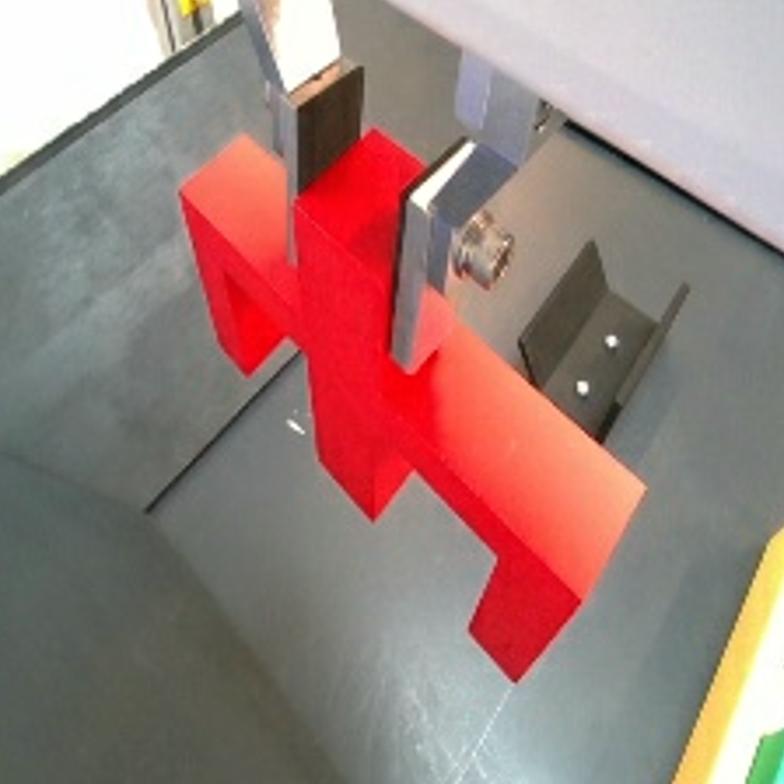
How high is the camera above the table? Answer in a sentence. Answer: It's 14.8 in up.
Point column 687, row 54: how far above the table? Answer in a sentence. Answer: It's 13.6 in up.
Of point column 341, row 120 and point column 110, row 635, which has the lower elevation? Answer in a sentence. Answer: Point column 110, row 635 is lower.
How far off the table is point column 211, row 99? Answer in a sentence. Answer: It's 5.1 in up.
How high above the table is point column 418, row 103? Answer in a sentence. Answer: Its height is 2.4 in.
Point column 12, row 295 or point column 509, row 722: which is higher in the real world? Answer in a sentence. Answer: It's point column 12, row 295.
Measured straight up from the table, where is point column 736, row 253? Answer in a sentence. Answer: It's 0.0 in up.
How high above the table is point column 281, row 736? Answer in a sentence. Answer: Its height is 0.9 in.
